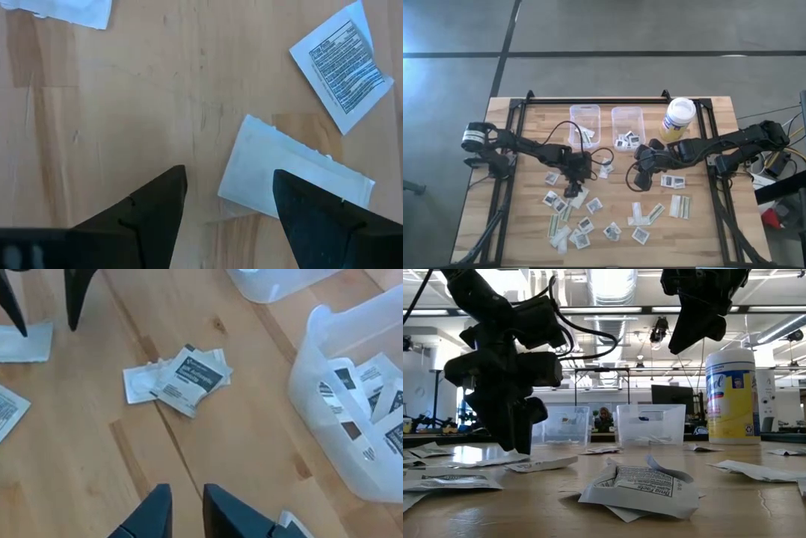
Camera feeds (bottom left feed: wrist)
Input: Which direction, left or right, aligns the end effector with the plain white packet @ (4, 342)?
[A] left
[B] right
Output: A
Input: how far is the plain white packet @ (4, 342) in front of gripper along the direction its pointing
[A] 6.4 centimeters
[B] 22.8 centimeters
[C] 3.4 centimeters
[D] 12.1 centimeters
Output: B
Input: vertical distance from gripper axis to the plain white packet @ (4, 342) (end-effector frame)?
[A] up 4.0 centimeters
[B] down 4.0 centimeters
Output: A
